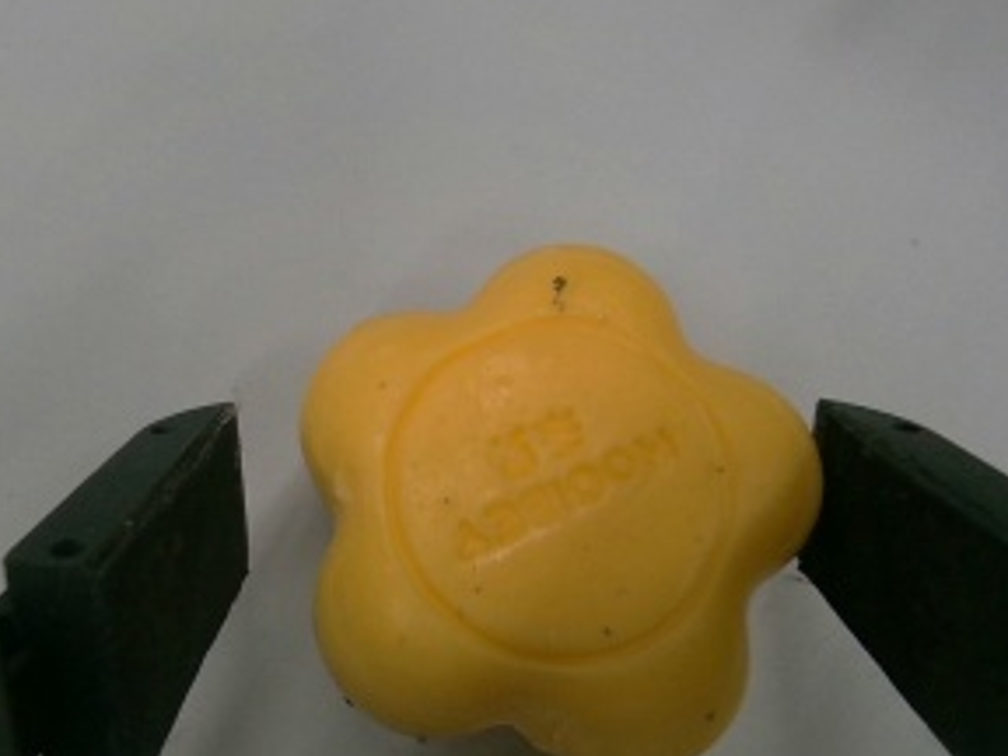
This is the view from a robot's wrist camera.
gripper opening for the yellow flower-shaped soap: 6.0 centimeters.
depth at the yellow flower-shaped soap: 8.4 centimeters.
